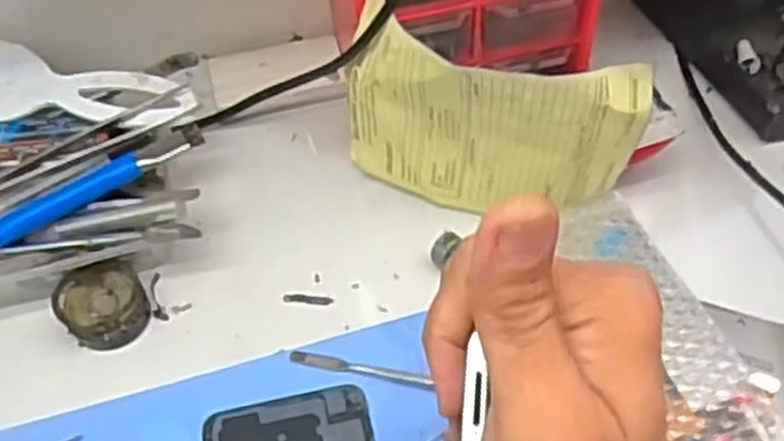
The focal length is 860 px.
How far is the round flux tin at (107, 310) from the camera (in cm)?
41.6
